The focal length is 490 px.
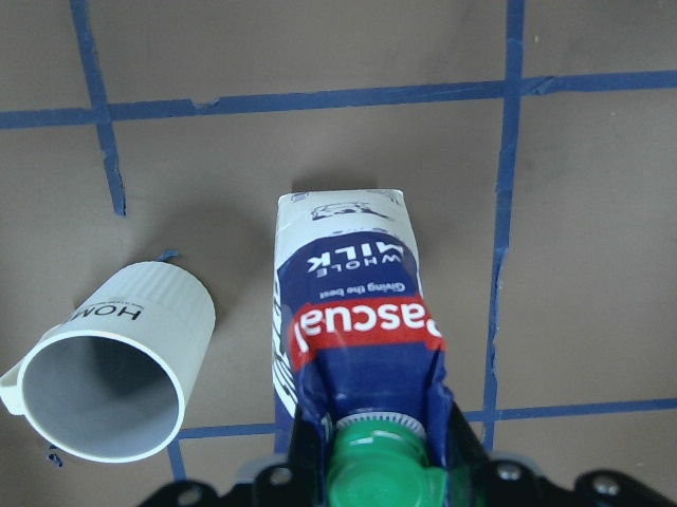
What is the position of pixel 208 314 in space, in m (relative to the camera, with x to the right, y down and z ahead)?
(-0.086, 0.040, 0.321)

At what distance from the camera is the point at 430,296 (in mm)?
337

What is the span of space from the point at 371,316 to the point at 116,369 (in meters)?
0.239

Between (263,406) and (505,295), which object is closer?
(505,295)

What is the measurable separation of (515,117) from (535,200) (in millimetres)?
55

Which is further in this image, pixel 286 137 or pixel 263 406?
pixel 263 406

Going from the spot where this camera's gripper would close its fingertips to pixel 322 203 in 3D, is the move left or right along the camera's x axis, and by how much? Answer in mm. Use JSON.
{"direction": "left", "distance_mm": 21}

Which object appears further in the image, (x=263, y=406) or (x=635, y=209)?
(x=263, y=406)

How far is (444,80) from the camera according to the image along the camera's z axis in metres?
0.287

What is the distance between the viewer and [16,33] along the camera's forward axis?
27.3cm

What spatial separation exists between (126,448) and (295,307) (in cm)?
17.5

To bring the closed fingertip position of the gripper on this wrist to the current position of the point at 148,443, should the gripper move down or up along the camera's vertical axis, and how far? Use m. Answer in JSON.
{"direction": "down", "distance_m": 0.046}

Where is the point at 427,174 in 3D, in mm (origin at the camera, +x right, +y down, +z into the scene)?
(54, -49, 307)

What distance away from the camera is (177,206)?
31.1 centimetres

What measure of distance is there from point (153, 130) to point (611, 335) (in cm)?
33.8

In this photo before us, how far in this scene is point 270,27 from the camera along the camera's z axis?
27.5cm

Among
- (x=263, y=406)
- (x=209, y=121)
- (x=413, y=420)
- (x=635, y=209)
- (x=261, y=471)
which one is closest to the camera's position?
(x=261, y=471)

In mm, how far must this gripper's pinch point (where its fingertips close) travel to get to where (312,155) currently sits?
186

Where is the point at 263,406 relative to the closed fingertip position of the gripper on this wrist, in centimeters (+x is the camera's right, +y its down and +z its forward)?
(-6.9, 5.7, 20.7)

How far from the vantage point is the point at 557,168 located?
30.7 centimetres

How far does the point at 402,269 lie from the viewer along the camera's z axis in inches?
6.54

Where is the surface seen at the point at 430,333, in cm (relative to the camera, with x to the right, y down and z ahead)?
(2.6, 2.3, 14.5)

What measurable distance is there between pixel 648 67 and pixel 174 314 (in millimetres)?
309

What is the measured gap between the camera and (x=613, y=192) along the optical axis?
1.028ft

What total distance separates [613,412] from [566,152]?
0.689ft

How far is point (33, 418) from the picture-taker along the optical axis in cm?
25.0

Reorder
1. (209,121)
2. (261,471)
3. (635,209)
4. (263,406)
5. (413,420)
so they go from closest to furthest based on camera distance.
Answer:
(261,471), (413,420), (209,121), (635,209), (263,406)
